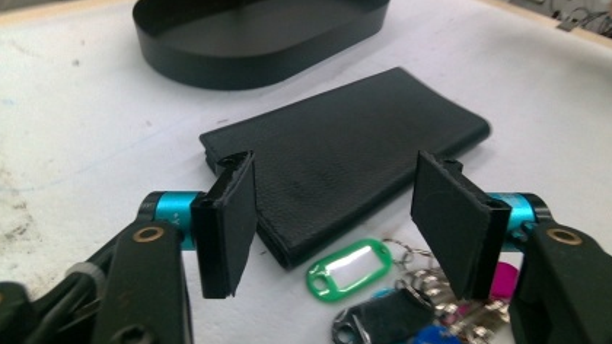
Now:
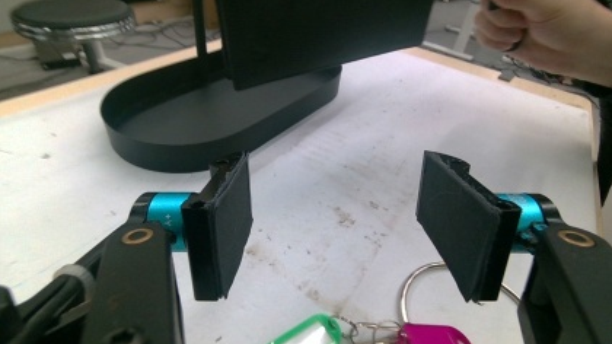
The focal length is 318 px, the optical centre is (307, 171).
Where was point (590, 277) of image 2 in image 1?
on the gripper
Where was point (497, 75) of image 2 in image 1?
[556, 24]
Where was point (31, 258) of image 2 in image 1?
[68, 159]
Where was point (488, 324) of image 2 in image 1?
hidden
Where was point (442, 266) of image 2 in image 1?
hidden
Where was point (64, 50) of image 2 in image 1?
out of view
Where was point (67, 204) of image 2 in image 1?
[101, 111]
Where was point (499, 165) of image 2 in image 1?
[559, 113]
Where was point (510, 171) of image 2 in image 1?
[572, 120]
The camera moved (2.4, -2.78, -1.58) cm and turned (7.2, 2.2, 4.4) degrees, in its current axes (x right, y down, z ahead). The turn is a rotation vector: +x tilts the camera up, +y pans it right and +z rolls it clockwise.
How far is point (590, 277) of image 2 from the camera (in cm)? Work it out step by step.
In image 1: it moves with the camera, so can't triangulate
Depth ≈ 5.7 cm
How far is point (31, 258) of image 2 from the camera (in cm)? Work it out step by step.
In image 1: (68, 159)
Lens distortion: small
Without the rotation = (68, 159) rotated by (-7.2, -2.2, -4.4) degrees = (48, 219)
Disparity in y = 219 − 258 = -39 px
Pixels from centre = 219 − 171 = 48 px
Depth = (focal length × move down − pixels from centre × move ahead) / disparity = (318 × (-2.78) − 48 × (-1.58)) / (-39) = (-884.04 − (-75.84)) / (-39) = -808.2 / (-39) = 20.7 cm
